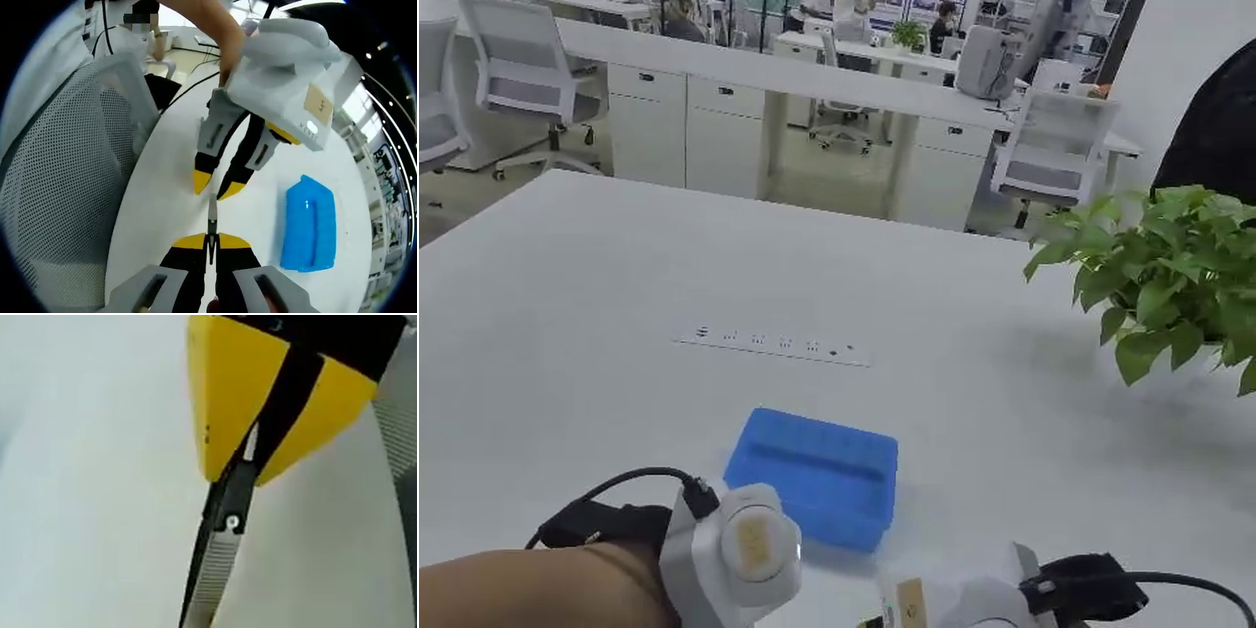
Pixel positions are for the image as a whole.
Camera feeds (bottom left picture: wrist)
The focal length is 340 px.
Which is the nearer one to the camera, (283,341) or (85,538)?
(283,341)

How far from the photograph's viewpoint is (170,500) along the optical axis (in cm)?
16.1

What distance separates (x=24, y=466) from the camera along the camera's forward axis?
0.158m

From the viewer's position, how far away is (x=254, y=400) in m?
0.079

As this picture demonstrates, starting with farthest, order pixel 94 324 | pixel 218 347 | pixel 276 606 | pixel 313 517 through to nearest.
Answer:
pixel 94 324
pixel 313 517
pixel 276 606
pixel 218 347

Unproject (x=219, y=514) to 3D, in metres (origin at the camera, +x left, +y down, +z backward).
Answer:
(-0.003, 0.012, -0.095)

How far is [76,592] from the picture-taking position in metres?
0.130

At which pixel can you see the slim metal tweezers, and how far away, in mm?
[207, 571], 98 mm

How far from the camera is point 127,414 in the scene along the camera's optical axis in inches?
7.32

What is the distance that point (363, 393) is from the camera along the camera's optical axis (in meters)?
0.085

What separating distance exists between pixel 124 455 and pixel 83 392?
2.20 inches

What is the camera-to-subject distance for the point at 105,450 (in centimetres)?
17.1

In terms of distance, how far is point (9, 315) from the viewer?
23.1cm

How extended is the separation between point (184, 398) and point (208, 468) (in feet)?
0.382

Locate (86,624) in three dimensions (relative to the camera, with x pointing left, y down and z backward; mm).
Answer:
(52, 63, -124)

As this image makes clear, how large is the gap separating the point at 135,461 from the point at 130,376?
0.216ft

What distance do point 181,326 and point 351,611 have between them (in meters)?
0.222

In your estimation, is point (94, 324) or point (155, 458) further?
point (94, 324)
